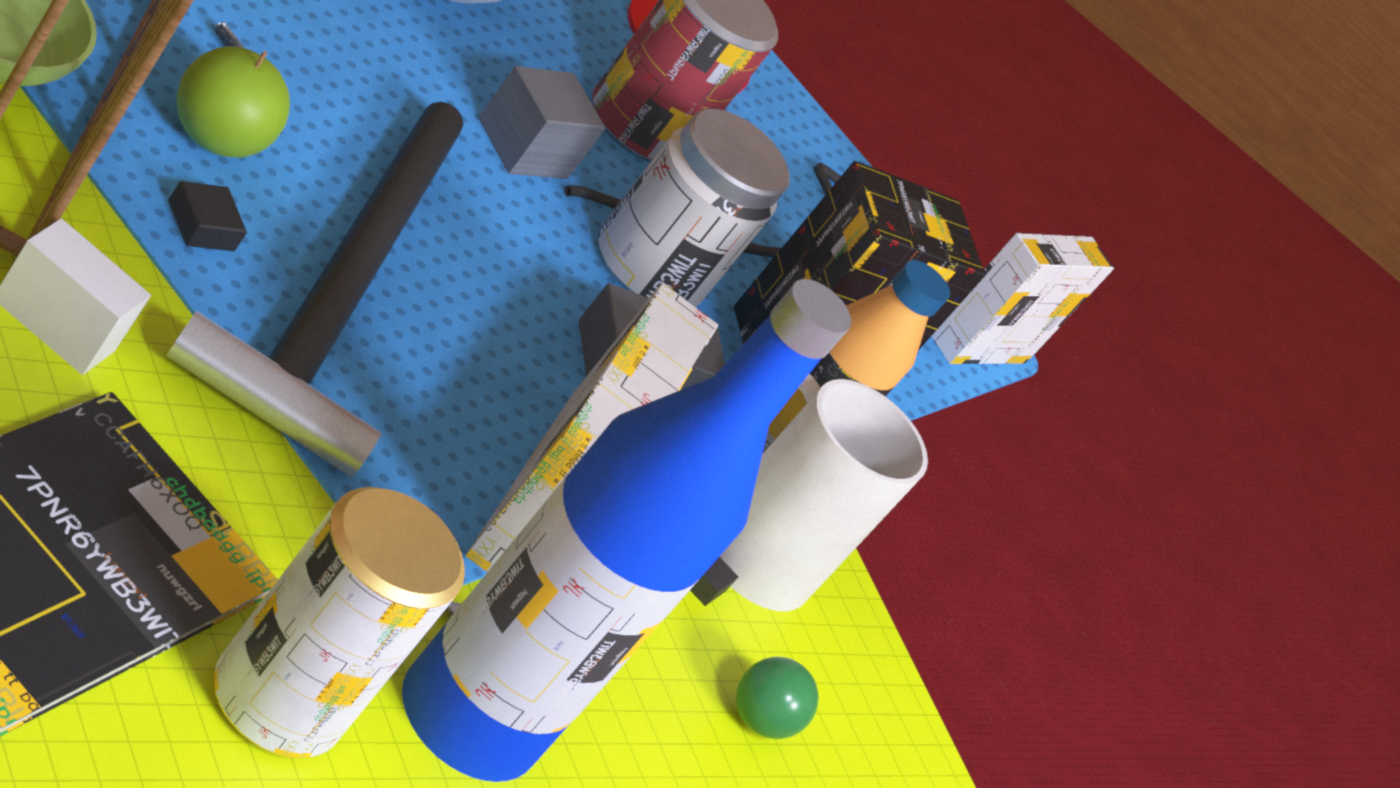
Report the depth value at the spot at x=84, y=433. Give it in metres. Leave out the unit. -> 1.33
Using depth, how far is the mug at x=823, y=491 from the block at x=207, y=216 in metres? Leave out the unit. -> 0.35
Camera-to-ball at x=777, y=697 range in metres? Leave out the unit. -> 1.45
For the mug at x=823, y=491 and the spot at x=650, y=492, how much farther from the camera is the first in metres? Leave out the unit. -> 0.27
